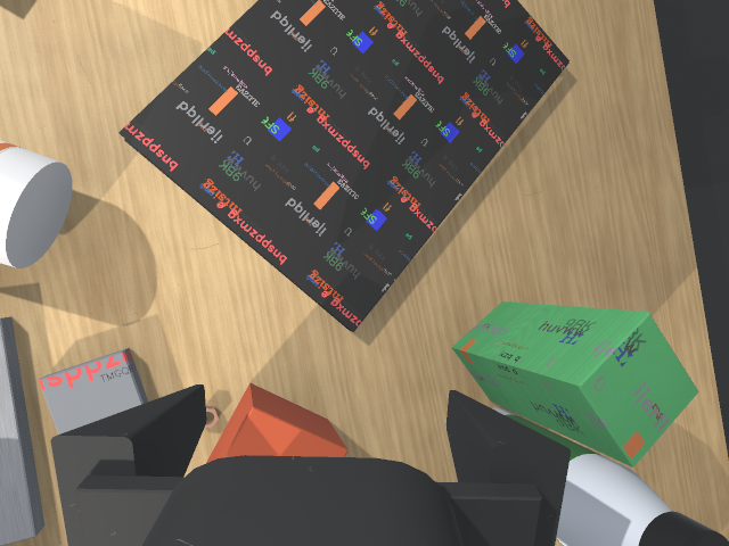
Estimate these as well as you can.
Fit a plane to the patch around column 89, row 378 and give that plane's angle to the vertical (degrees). 90°.
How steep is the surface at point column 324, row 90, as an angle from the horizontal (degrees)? 0°.
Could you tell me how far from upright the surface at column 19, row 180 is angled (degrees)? 66°.
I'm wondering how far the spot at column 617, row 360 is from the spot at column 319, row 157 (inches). 7 inches.
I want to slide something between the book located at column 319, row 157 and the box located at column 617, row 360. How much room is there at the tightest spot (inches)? 2 inches.
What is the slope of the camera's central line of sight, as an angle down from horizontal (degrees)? 74°.
